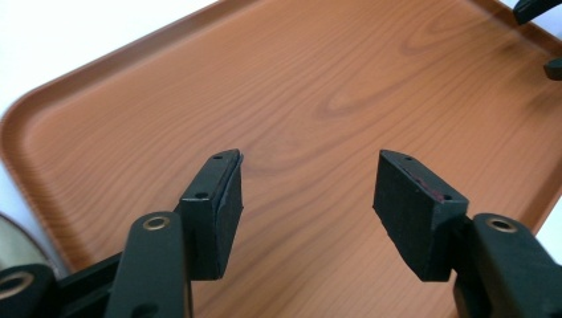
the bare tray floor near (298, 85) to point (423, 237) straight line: 15.8 cm
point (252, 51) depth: 22.2 cm
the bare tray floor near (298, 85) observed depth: 21.2 cm
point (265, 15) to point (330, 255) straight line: 19.5 cm
